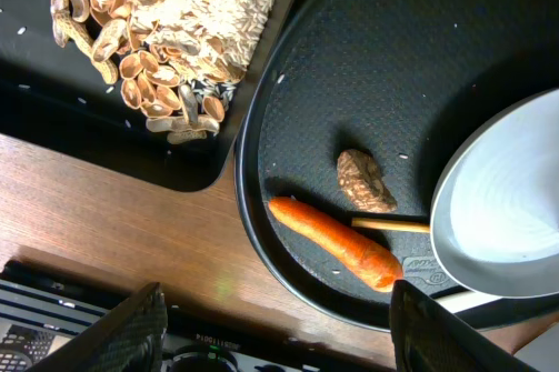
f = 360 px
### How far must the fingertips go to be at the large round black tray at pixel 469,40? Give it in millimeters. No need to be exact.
209 mm

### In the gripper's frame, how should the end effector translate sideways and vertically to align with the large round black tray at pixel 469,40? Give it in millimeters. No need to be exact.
right 117 mm, then up 48 mm

